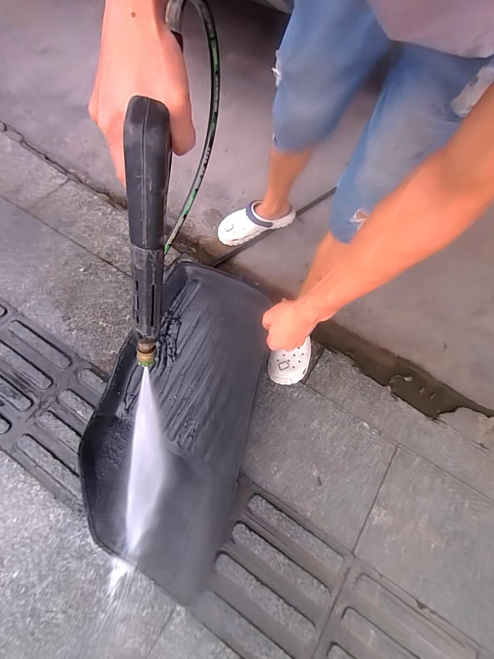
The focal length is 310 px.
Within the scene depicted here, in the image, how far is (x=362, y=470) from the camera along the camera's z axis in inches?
32.61

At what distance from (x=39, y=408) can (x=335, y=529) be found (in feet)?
2.814

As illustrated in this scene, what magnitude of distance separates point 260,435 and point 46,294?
0.832 metres

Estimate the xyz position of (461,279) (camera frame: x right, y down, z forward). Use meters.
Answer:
(0.730, -0.169, 1.056)

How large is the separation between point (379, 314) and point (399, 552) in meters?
0.657

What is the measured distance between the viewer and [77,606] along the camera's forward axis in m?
0.705

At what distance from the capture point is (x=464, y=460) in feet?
2.793

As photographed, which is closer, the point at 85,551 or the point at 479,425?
the point at 85,551

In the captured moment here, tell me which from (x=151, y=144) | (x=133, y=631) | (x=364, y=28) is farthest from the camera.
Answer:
(x=133, y=631)

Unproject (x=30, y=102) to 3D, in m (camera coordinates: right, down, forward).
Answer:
(-0.925, -0.971, 1.328)

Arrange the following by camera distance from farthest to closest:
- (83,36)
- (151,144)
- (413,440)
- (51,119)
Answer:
(83,36)
(51,119)
(413,440)
(151,144)

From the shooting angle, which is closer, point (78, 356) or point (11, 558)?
point (11, 558)

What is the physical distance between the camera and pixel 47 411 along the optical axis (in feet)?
2.877

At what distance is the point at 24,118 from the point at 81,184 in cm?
43.9

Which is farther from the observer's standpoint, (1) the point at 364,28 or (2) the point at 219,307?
(2) the point at 219,307

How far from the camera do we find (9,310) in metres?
0.999

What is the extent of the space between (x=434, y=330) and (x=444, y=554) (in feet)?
1.997

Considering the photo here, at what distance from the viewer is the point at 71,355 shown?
0.948 meters

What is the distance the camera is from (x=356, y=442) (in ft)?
2.816

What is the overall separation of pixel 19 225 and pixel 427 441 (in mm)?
1520

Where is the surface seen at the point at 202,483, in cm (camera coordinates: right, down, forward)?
(-11.1, 38.4, 77.6)

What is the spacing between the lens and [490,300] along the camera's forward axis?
104.8 centimetres

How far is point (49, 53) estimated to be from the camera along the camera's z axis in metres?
1.451
